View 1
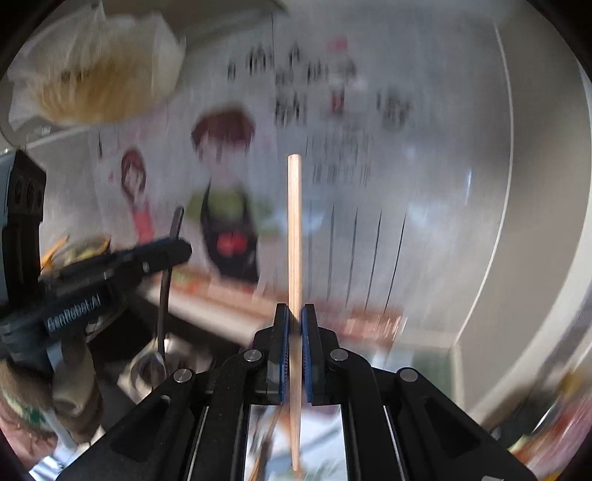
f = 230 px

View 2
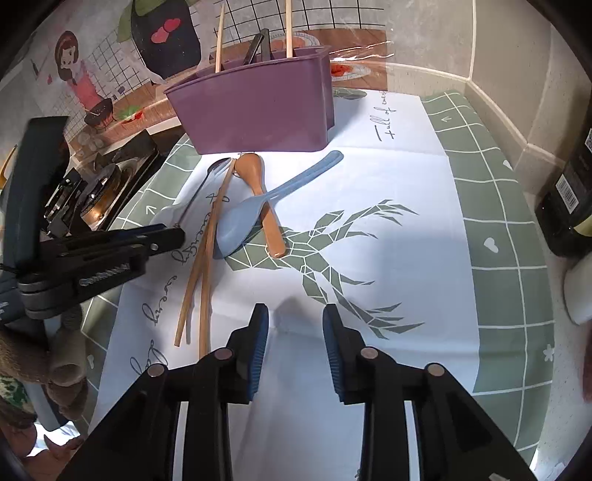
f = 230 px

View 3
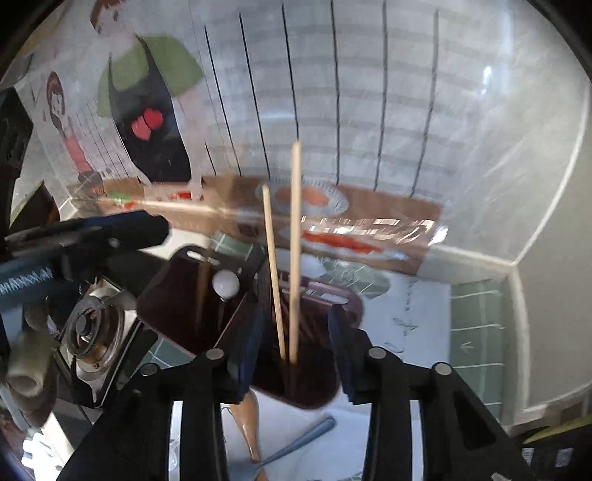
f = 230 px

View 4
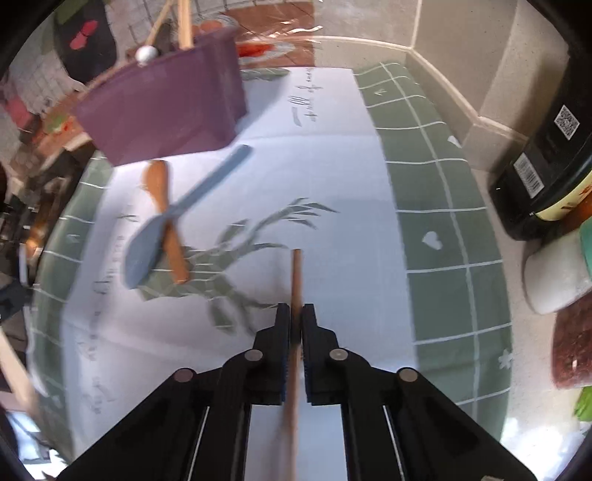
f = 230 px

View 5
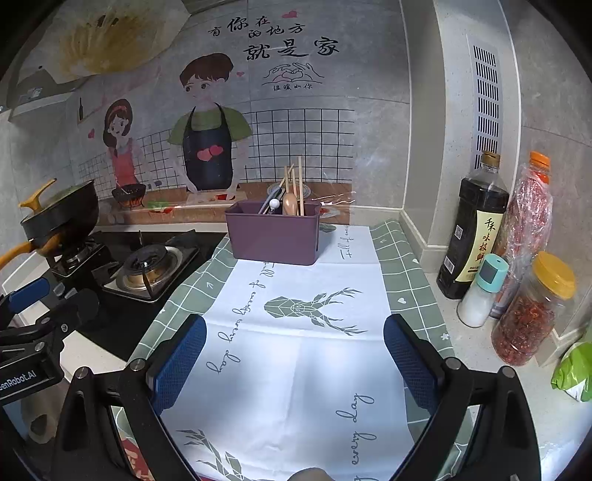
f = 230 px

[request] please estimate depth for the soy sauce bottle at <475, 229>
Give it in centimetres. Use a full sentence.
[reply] As far as I can tell, the soy sauce bottle at <475, 229> is 27.1 cm from the camera.
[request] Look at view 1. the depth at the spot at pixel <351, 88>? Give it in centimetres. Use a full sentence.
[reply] As far as I can tell, the spot at pixel <351, 88> is 27.3 cm from the camera.
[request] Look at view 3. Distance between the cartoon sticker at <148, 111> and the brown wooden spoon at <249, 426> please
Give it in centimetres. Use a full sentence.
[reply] The segment joining the cartoon sticker at <148, 111> and the brown wooden spoon at <249, 426> has a length of 40.5 cm.
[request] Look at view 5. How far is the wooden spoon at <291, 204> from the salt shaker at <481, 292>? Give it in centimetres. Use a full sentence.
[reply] The salt shaker at <481, 292> lies at a distance from the wooden spoon at <291, 204> of about 39.1 cm.
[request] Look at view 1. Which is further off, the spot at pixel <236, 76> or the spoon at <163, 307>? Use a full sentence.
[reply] When the spot at pixel <236, 76> and the spoon at <163, 307> are compared by camera distance, the farther is the spot at pixel <236, 76>.
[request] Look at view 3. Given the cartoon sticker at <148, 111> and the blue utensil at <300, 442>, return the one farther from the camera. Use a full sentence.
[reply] Of the cartoon sticker at <148, 111> and the blue utensil at <300, 442>, the more distant from the viewpoint is the cartoon sticker.
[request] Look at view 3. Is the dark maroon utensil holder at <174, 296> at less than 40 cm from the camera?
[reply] Yes.
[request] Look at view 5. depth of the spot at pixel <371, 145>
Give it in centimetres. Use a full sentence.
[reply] Measured from the camera, the spot at pixel <371, 145> is 49.6 cm away.
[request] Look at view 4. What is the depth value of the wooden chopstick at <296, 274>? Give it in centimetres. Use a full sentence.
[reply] The distance from the camera to the wooden chopstick at <296, 274> is 13.8 cm.
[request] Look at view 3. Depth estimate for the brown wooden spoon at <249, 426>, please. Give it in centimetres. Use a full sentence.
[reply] The scene depth at the brown wooden spoon at <249, 426> is 18.3 cm.
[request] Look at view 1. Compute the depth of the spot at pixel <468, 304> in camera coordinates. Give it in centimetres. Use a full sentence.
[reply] In camera coordinates, the spot at pixel <468, 304> has a depth of 34.2 cm.
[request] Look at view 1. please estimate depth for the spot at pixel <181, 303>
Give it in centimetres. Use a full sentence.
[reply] From where the picture was taken, the spot at pixel <181, 303> is about 63.2 cm away.
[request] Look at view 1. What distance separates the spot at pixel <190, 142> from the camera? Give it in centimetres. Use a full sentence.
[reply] As far as I can tell, the spot at pixel <190, 142> is 42.4 cm from the camera.
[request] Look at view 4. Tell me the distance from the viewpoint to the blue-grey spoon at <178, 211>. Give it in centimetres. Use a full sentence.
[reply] The photo places the blue-grey spoon at <178, 211> at a depth of 16.5 cm.
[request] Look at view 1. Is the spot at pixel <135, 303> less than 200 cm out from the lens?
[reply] Yes.
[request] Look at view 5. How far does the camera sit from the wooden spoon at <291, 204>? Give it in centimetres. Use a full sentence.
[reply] The distance between the lens and the wooden spoon at <291, 204> is 46.2 cm.
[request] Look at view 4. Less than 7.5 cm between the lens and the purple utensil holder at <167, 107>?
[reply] No.
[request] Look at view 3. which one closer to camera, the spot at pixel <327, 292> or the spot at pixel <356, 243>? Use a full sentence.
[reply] Looking at the spot at pixel <327, 292> and the spot at pixel <356, 243>, what sits nearer the lens is the spot at pixel <327, 292>.
